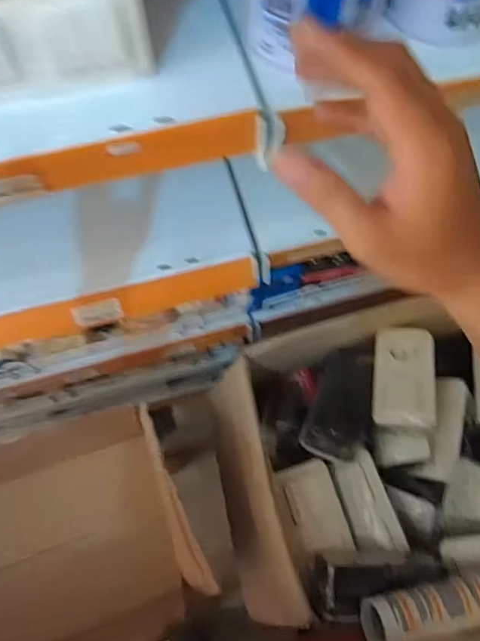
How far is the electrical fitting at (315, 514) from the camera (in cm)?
63.6
